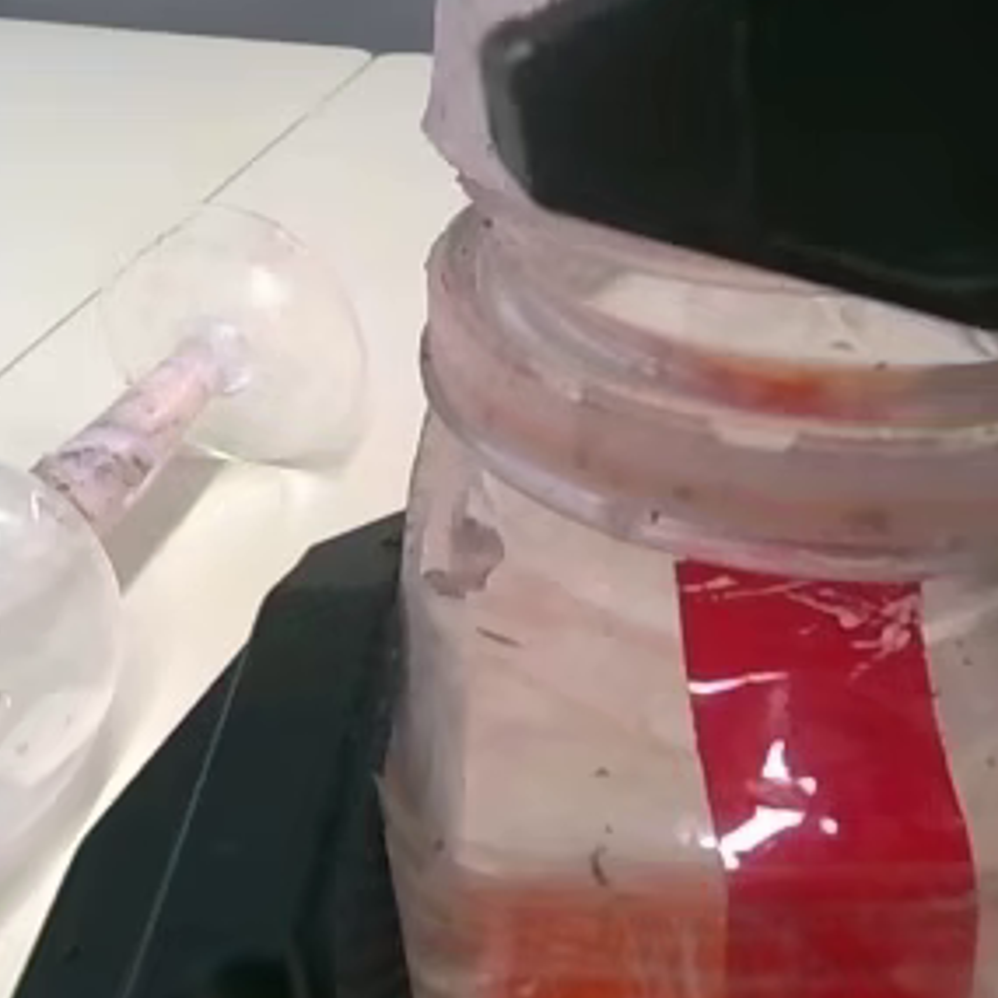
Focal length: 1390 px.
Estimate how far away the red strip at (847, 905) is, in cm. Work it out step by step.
Physical size: about 1.1 cm
Edge pixels: (729, 912), (973, 899)
Size in pixels = sqrt((973 - 729)^2 + (912 - 899)^2) = 244 px
Depth = focal length * physical size / size in pixels = 1390 * 1.1 / 244 = 6.3 cm
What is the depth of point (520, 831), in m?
0.061
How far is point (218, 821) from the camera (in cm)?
6.2
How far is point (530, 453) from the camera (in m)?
0.067
